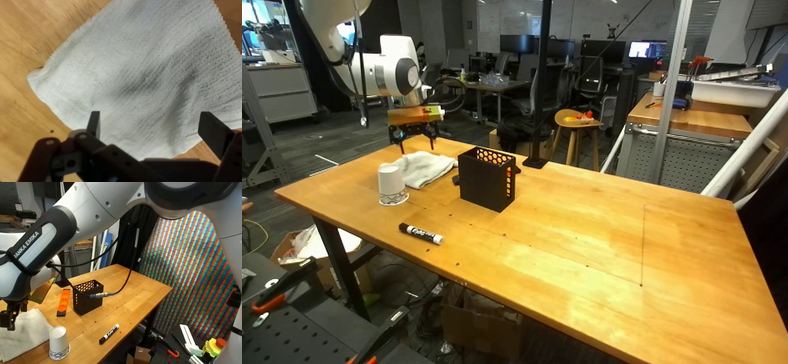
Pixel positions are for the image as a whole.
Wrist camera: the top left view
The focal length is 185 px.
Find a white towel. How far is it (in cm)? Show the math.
Pixel: (140, 76)
Edge pixels: (60, 119), (231, 38)
Size in the image = √((231 - 60)² + (119 - 38)²) = 189 px
True size ≈ 20.3 cm
Depth = focal length · true size / size in the image = 185 · 20.3 / 189 = 19.9 cm
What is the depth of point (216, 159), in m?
0.270
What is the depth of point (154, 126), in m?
0.228
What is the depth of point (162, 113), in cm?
22.1
